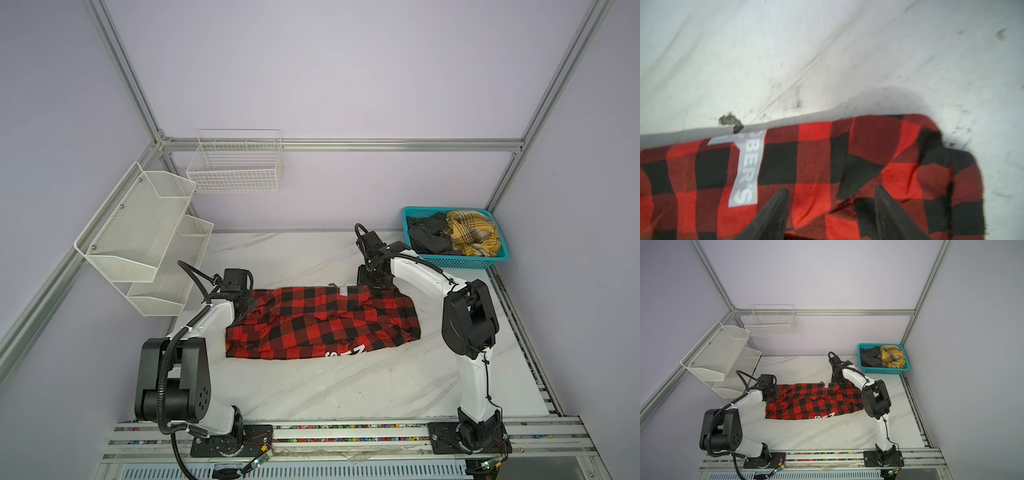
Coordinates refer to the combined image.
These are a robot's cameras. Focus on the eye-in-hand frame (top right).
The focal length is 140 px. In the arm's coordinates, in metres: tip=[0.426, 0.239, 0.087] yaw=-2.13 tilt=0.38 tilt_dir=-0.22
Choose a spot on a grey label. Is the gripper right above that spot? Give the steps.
Grey label: pixel (745, 166)
Going straight down, the gripper lands at: (833, 168)
Error right in the image ≈ -0.092 m
Error up in the image ≈ -0.003 m
Image right, in the arm's axes = (cos(yaw), sin(yaw)) = (cos(-2.13), sin(-2.13)) = (-0.531, -0.848)
Image up, in the arm's axes = (-sin(yaw), cos(yaw)) = (0.848, -0.531)
Move = error right × image right + error up × image up = -0.092 × (-0.531, -0.848) + (-0.003) × (0.848, -0.531) = (0.046, 0.080) m
New position = tip + move = (0.426, 0.239) + (0.046, 0.080) = (0.472, 0.319) m
Length of the move = √(0.046² + 0.080²) = 0.092 m
Lined up (within 0.02 m)? 0.092 ≥ 0.02, so no
